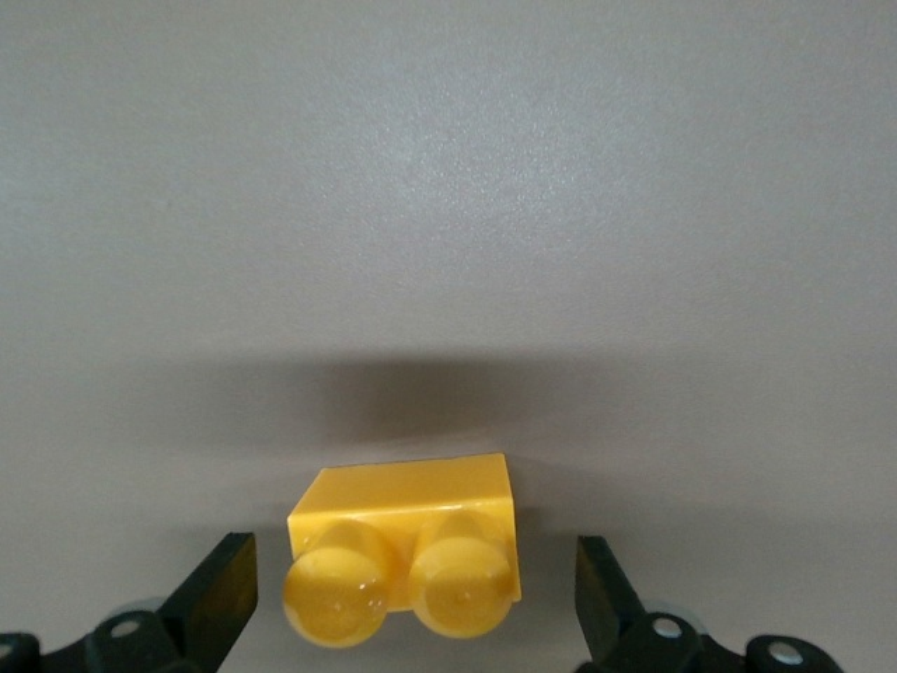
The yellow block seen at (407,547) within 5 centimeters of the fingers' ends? yes
